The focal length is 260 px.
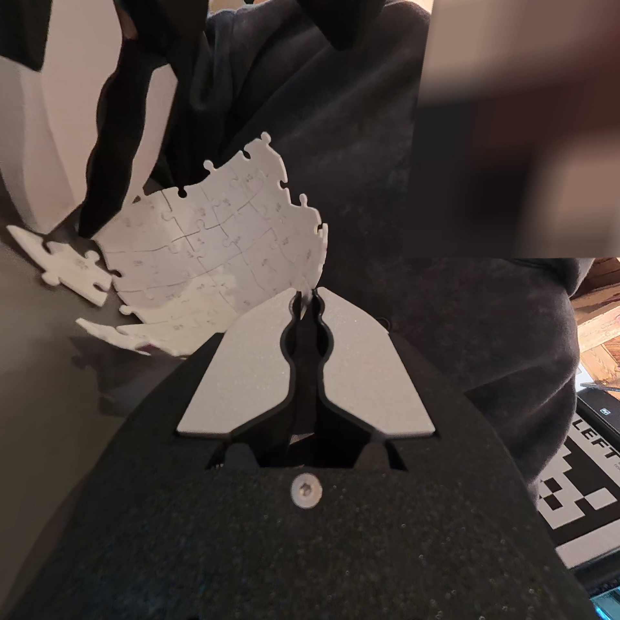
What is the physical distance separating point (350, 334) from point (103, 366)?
0.10 meters

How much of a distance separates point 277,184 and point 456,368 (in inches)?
8.87

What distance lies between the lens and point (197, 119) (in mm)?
260

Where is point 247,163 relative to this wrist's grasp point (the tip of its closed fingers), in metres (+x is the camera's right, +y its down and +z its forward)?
(-0.036, -0.079, 0.014)

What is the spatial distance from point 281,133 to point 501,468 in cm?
31.7

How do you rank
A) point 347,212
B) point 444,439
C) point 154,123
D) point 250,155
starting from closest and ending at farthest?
point 444,439 → point 154,123 → point 250,155 → point 347,212

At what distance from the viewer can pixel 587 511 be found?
0.43 m

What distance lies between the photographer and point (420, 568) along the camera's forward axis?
40mm

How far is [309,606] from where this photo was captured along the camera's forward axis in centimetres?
3.7

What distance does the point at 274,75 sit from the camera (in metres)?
0.27

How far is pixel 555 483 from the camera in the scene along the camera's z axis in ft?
1.51

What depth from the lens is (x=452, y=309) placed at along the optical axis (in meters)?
0.25

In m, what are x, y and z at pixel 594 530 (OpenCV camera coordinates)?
(0.453, 0.351, 0.415)

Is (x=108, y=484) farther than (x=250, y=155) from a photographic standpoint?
No

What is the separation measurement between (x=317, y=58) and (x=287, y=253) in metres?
0.23

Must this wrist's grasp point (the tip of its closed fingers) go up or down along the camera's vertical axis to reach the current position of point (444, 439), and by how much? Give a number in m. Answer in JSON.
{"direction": "down", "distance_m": 0.040}

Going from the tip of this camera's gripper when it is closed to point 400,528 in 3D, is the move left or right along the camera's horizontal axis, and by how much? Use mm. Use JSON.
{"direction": "right", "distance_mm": 17}

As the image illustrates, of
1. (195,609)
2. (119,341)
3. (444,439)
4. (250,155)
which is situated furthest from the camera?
(250,155)

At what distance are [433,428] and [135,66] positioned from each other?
17.8 cm

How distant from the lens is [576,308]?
97.11 inches

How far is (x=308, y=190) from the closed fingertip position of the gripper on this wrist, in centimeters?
16.6

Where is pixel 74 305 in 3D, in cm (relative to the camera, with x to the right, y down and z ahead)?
(-10.2, -0.2, 11.2)

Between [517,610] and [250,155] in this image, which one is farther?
[250,155]

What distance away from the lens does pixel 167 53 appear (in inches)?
4.78

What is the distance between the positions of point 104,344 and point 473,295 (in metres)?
0.28

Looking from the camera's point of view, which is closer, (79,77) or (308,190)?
(79,77)

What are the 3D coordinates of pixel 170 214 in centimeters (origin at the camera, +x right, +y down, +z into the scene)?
(-9.1, -6.2, 16.9)
